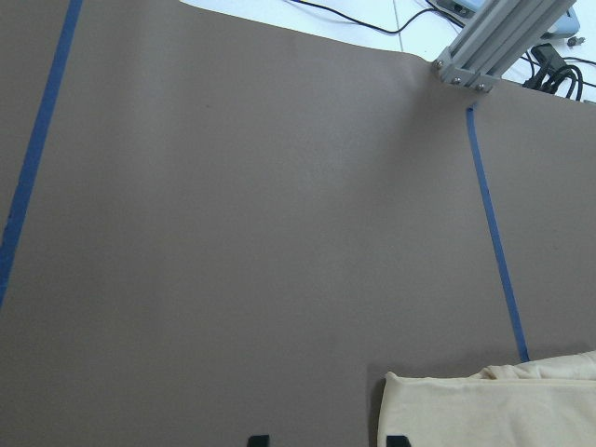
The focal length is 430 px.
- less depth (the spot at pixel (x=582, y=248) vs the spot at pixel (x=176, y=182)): spot at pixel (x=176, y=182)
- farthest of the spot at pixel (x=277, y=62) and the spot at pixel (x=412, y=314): spot at pixel (x=277, y=62)
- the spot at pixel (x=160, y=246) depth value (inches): 12.3
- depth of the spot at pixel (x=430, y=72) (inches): 19.0
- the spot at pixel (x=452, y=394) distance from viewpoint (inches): 12.9
